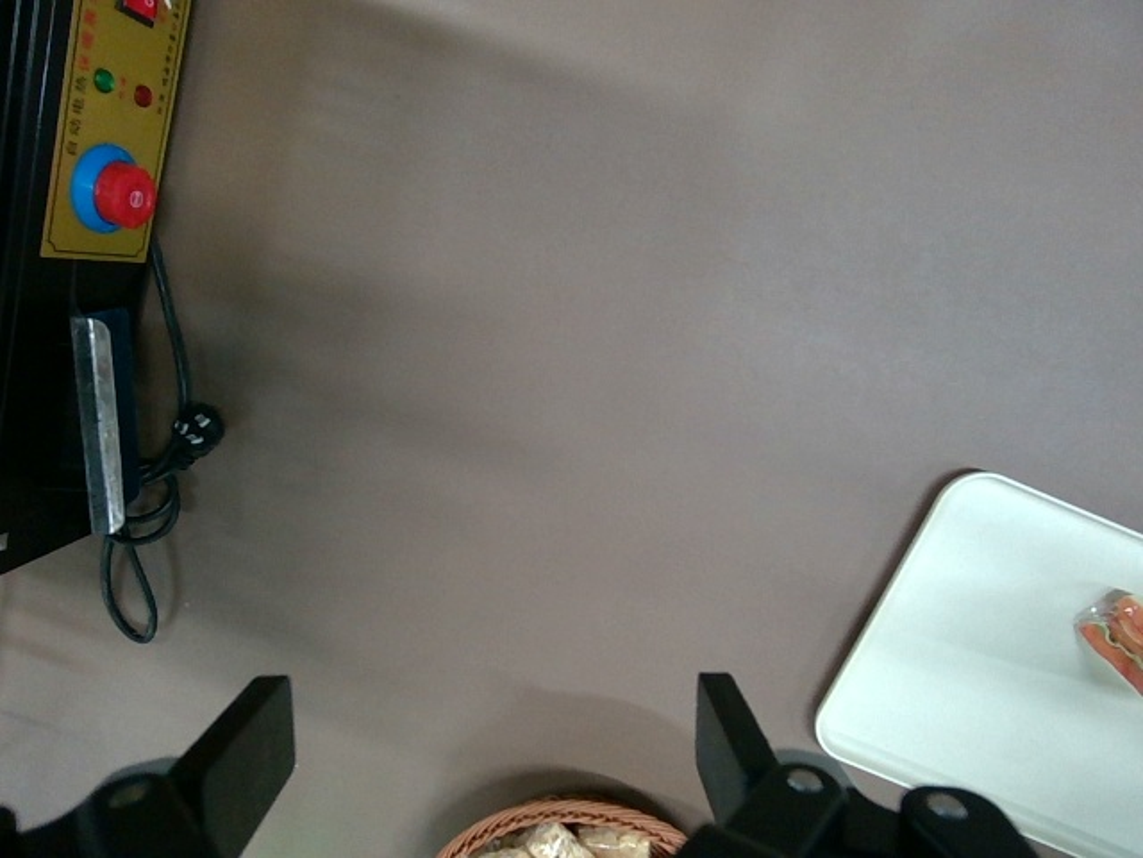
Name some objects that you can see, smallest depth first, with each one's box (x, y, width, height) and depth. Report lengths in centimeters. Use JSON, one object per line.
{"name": "white tray", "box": [816, 474, 327, 384], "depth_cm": 53.5}
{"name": "brown wicker basket", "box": [438, 797, 248, 61], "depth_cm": 53.7}

